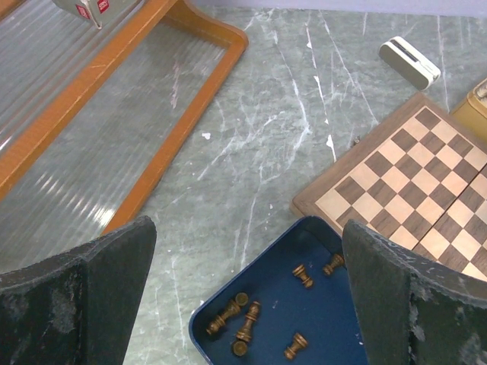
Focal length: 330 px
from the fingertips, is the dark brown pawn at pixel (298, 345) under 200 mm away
No

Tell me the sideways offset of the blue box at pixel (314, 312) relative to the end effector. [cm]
Best guess: 6.8 cm to the right.

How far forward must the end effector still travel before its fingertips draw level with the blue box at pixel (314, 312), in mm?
Approximately 45 mm.

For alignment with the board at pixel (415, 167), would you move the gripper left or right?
The board at pixel (415, 167)? right.

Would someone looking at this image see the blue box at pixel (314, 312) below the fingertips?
Yes.

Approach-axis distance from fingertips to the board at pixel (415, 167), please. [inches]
That'd be 8.8 in.

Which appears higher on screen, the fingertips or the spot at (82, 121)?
The spot at (82, 121) is higher in the 2D image.

